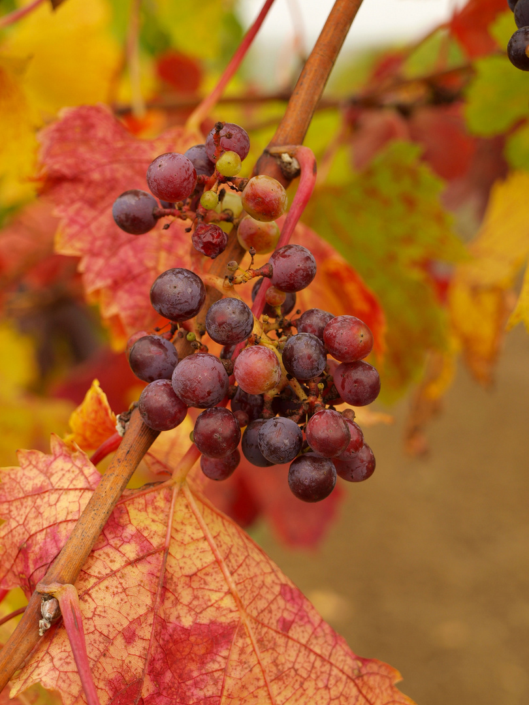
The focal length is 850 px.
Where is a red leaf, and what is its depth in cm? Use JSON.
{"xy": [89, 220], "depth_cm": 27.1}
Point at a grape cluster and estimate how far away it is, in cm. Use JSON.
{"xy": [259, 351], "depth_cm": 19.0}
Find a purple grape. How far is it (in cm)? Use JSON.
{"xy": [200, 380], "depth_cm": 19.1}
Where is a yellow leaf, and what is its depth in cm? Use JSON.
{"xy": [91, 420], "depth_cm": 23.4}
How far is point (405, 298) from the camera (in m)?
0.382
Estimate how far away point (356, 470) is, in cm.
20.6
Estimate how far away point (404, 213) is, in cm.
37.2
